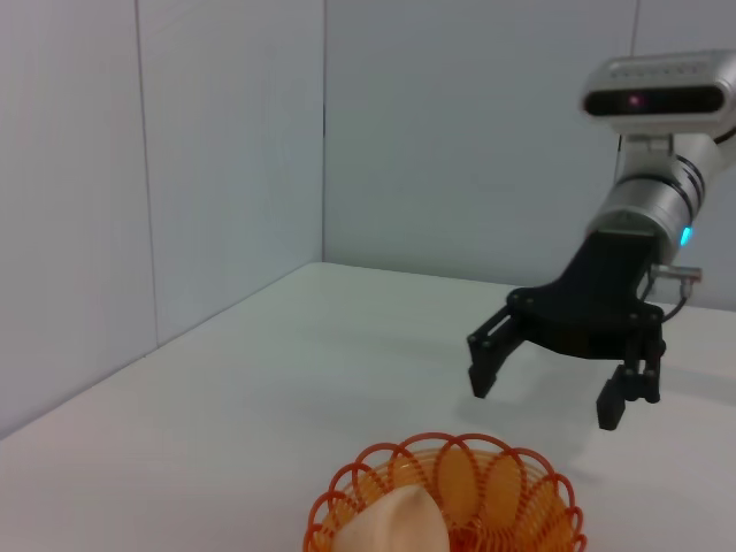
When the point at x=91, y=177 and the point at x=537, y=140 are compared by distance to the camera, the closer is the point at x=91, y=177.
When the point at x=625, y=381 and the point at x=113, y=198 are compared by distance to the camera, the closer is the point at x=625, y=381.
When the point at x=468, y=482 and the point at x=673, y=342 are compared by distance to the camera, the closer is the point at x=468, y=482.
A string stretched from the point at x=91, y=177 to the point at x=113, y=198 would measure 32 millimeters.
